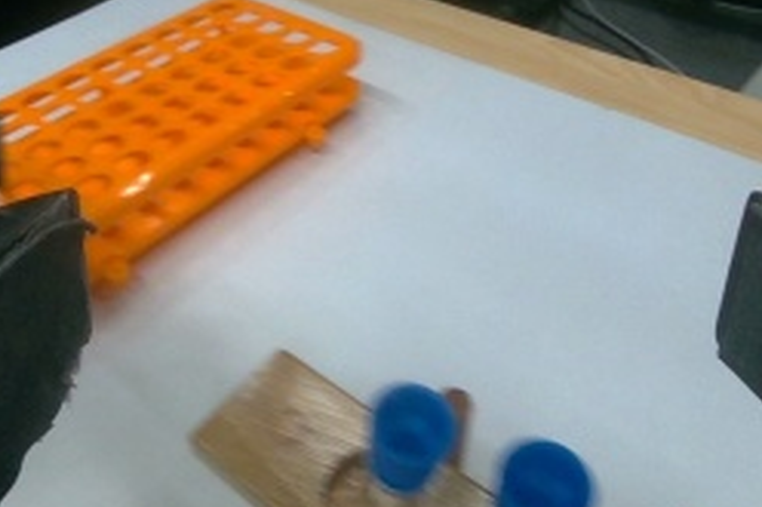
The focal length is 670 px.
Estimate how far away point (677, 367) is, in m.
0.269
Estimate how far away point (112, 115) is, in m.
0.358
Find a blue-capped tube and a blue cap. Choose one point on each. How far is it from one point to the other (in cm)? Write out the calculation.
Blue-capped tube: pixel (413, 422), depth ≈ 12.5 cm
Blue cap: pixel (545, 493), depth ≈ 11.3 cm
Offset in the image plane ≈ 2.3 cm
Depth offset = 12.5 - 11.3 = 1.2 cm
Distance = √(offset in the image plane² + depth offset²) = √(2.3² + 1.2²) = 2.6 cm
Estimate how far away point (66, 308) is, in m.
0.081
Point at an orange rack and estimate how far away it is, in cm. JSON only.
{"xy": [173, 112], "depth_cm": 35.7}
